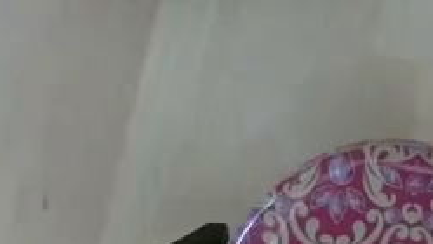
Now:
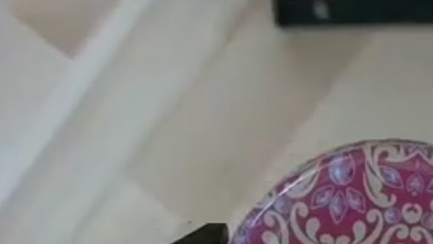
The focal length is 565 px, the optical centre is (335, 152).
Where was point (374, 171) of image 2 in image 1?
moved
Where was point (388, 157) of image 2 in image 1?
moved
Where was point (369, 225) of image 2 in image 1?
moved
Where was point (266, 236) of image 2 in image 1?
moved
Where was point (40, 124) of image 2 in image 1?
out of view
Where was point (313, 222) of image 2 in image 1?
moved
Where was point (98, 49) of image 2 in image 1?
out of view
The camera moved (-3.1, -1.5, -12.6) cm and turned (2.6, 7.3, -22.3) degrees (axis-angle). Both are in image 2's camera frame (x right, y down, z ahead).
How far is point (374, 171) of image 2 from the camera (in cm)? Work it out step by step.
Same point in image 1: it moved, so can't triangulate
Depth ~ 8.3 cm
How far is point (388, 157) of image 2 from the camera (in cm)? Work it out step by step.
Same point in image 1: it moved, so can't triangulate
Depth ~ 8.3 cm
